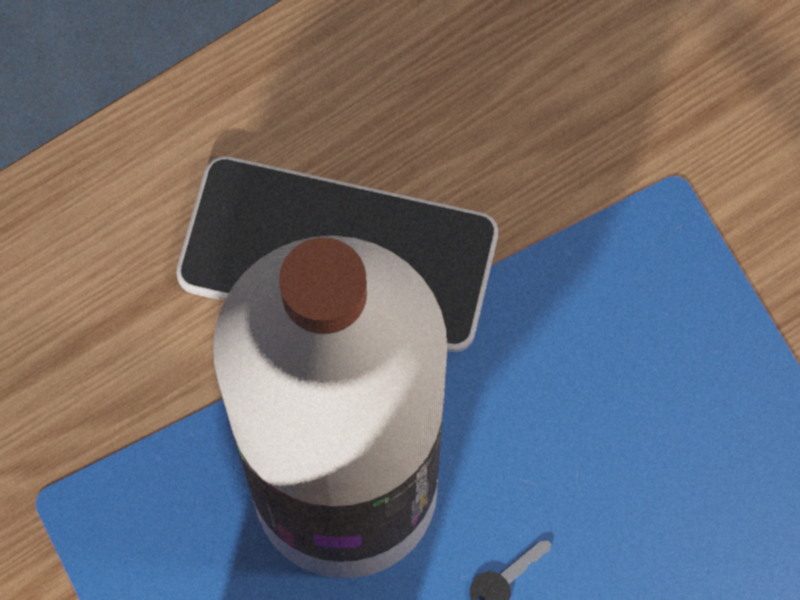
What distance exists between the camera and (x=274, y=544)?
1.015 metres

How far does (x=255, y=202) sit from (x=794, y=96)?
0.280 metres

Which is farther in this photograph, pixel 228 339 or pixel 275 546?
pixel 275 546

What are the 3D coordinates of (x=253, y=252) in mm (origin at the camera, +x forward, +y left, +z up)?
(1057, 72, 23)

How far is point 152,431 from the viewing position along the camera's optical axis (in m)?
1.038

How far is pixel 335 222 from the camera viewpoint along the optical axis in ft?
3.483

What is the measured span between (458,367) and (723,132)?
0.603ft

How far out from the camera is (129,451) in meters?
1.034

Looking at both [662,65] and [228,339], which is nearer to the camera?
[228,339]

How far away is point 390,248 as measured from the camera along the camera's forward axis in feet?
3.469

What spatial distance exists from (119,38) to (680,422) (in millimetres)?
1105

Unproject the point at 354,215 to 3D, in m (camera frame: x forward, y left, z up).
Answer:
(1.063, 0.023, 0.042)

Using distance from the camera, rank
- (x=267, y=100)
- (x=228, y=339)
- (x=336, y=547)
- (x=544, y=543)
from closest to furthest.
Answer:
(x=228, y=339)
(x=336, y=547)
(x=544, y=543)
(x=267, y=100)

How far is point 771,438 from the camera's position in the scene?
103.5cm

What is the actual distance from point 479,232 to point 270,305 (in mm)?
310

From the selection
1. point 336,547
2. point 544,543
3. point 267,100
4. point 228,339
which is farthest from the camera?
point 267,100

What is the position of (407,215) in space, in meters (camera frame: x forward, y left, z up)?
(1.063, -0.004, 0.042)

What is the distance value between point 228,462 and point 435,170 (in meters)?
0.182

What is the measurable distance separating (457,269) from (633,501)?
14.2 cm

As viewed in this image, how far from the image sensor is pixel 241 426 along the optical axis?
0.809 meters

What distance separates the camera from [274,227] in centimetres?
106.1

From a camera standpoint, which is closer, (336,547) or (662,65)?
(336,547)

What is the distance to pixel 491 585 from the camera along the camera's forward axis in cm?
101.0
